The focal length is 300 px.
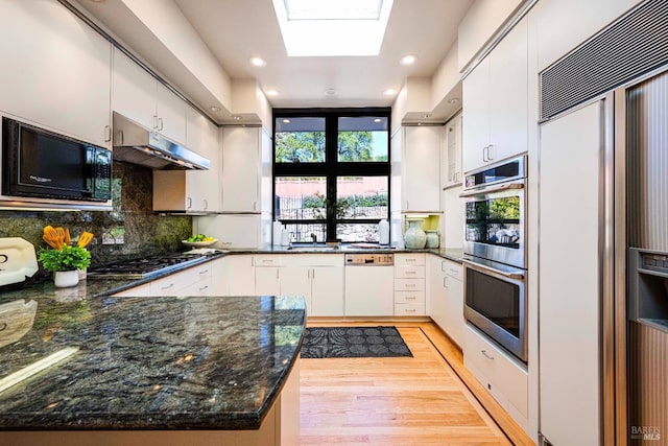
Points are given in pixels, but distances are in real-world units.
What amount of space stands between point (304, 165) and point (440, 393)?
11.1 feet

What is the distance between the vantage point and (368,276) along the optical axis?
3.69 m

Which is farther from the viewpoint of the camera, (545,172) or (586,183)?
(545,172)

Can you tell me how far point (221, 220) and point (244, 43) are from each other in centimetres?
210

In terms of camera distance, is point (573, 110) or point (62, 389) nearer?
point (62, 389)

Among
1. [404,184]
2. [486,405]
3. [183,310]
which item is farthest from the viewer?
[404,184]

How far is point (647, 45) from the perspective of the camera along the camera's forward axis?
107cm

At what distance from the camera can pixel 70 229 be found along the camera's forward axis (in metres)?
2.10

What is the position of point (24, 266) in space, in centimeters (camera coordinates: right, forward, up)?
(-172, 167, -24)

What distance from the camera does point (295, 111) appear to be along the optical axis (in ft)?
14.6

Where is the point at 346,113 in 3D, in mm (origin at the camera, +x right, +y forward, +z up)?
(179, 4480, 1638)

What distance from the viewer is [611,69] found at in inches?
47.5

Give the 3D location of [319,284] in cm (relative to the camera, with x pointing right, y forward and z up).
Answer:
(-17, 369, -76)

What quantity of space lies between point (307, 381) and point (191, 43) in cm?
296

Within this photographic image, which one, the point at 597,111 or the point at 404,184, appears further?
the point at 404,184

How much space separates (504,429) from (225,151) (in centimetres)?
389

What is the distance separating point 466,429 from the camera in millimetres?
1812

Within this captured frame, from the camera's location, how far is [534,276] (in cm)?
165

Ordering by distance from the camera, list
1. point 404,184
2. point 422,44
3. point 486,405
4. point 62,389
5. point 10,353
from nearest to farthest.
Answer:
1. point 62,389
2. point 10,353
3. point 486,405
4. point 422,44
5. point 404,184

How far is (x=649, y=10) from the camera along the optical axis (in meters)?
1.08

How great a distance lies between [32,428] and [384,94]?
421cm

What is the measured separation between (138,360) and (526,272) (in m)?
1.86

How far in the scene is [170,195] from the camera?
3.10 metres
